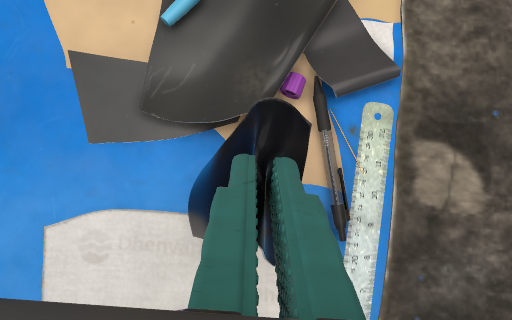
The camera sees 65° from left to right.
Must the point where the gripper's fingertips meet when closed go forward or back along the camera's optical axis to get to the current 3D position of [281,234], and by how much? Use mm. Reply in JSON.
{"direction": "back", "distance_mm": 64}

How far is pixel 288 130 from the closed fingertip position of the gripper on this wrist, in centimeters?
2.9

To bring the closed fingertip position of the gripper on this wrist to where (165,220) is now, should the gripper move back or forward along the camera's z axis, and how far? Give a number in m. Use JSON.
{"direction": "forward", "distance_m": 0.105}

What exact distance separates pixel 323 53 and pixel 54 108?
0.723 feet

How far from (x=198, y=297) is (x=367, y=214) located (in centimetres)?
24.7

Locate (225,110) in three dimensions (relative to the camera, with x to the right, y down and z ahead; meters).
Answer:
(-0.023, -0.037, 0.304)

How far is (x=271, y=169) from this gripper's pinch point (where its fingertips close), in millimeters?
10

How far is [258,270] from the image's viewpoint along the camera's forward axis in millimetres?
312

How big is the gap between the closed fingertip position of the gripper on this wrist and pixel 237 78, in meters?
0.13

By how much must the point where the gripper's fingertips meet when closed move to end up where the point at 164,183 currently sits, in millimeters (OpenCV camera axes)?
(-75, 9, 109)

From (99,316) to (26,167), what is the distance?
28.5 centimetres

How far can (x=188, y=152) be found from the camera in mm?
321

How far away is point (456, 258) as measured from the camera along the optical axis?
318 mm

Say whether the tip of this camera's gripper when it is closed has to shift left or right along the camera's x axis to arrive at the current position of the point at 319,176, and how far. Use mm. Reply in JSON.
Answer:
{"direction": "right", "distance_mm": 47}

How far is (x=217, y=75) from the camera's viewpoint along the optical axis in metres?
0.32

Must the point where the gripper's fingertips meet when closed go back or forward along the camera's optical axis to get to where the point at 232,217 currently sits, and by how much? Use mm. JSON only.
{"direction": "back", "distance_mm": 72}

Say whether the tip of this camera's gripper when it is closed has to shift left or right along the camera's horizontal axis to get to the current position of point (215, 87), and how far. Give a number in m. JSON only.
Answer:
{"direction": "left", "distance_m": 0.036}

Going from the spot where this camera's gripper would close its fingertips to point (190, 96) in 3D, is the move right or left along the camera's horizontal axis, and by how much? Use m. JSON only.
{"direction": "left", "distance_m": 0.055}

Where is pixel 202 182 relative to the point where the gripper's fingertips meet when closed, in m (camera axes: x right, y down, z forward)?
(-0.037, 0.005, 0.047)

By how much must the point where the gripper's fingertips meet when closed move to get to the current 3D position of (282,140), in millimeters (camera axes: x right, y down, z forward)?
(10, -19, 2)
